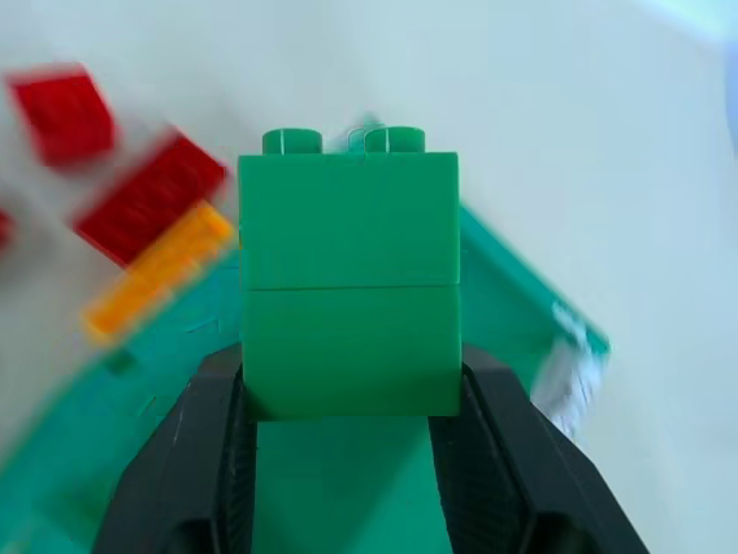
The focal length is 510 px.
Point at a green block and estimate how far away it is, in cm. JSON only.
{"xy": [350, 351], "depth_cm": 7.6}
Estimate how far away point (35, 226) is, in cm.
18.5
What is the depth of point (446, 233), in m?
0.077
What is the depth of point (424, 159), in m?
0.078
